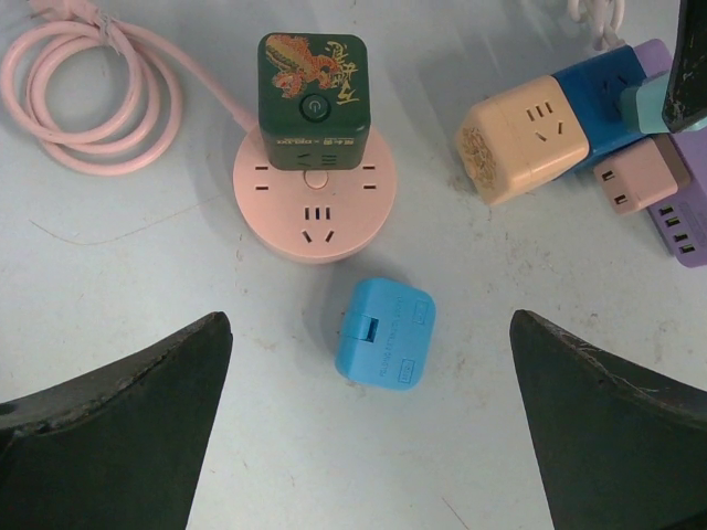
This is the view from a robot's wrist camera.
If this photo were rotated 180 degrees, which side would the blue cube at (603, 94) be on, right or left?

left

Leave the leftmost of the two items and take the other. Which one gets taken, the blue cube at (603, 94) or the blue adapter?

the blue cube

